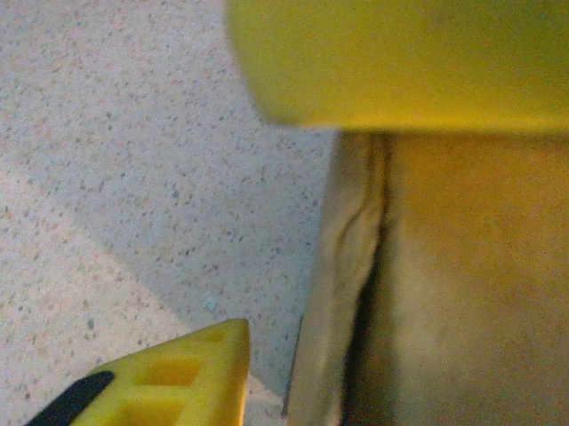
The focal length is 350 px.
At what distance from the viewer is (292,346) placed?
17.6 cm

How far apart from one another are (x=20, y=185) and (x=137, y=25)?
15.5cm

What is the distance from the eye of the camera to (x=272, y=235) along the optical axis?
0.201m

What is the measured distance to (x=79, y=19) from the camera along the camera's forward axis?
283 mm

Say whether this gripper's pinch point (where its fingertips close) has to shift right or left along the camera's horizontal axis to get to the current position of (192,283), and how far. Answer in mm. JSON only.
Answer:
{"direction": "left", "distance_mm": 52}

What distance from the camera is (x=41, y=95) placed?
0.250 meters

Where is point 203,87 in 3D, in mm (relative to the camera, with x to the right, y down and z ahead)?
(-59, -91, 249)

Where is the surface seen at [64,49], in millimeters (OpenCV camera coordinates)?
(-173, -129, 269)

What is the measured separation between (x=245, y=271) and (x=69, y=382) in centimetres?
10.3

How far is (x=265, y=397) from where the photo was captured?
0.167m

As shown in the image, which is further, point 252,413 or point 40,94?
point 40,94

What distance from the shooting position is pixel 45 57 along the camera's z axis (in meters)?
0.266

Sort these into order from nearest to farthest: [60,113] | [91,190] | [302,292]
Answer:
[302,292]
[91,190]
[60,113]

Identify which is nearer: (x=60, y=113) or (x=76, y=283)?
(x=76, y=283)

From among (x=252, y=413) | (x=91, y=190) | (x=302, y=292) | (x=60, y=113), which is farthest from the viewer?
(x=60, y=113)

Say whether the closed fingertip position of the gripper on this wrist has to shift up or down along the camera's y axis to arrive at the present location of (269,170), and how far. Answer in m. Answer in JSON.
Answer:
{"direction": "up", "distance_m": 0.061}

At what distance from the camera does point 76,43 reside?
0.272 m

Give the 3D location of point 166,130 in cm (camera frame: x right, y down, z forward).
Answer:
(-8.0, -5.5, 23.4)

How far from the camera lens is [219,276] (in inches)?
7.56

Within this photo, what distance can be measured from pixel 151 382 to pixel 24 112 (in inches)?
10.19

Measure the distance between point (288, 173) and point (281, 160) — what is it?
0.036 feet

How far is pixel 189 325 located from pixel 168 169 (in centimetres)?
9.8

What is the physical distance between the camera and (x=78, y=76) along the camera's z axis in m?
0.256

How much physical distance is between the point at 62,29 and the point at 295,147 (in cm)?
22.2

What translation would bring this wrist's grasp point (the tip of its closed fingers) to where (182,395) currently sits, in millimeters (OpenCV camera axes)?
(-18, -4, -36)

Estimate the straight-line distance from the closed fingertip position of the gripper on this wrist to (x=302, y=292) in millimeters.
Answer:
95

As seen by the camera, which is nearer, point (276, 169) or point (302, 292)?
point (302, 292)
